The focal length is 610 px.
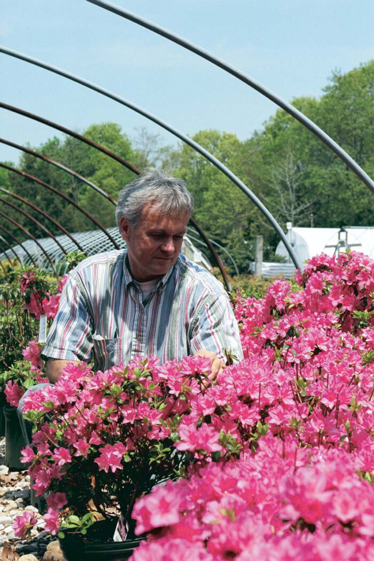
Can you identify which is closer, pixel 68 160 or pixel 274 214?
pixel 274 214

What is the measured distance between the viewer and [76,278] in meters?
2.65

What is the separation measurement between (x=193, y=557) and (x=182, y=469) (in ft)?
2.47

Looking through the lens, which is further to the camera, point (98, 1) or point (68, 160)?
point (68, 160)

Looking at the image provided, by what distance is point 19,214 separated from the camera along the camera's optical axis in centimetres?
3881

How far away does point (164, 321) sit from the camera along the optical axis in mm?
2557

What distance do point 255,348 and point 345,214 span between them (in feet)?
125

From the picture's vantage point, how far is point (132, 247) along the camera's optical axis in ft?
8.49

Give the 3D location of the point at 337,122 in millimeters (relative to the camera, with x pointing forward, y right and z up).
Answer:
(39000, 9612, 10089)

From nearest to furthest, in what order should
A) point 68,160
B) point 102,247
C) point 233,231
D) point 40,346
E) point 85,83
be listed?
point 40,346, point 85,83, point 102,247, point 233,231, point 68,160

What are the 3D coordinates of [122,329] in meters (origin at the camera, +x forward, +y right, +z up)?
(2.57, -0.27, -0.21)

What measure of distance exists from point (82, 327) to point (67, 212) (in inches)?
1516

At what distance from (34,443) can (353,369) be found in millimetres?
1130

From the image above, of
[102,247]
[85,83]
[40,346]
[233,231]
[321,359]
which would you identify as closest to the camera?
[321,359]

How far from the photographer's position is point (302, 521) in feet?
3.46

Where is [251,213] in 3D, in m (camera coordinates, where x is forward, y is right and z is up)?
(40.53, 4.26, 4.40)

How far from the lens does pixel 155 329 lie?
255 centimetres

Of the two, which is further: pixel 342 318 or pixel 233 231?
pixel 233 231

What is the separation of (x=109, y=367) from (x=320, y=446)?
4.09ft

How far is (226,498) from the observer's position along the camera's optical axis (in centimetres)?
114

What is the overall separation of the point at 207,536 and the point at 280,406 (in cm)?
65

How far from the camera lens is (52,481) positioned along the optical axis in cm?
202

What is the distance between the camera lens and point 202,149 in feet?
18.0
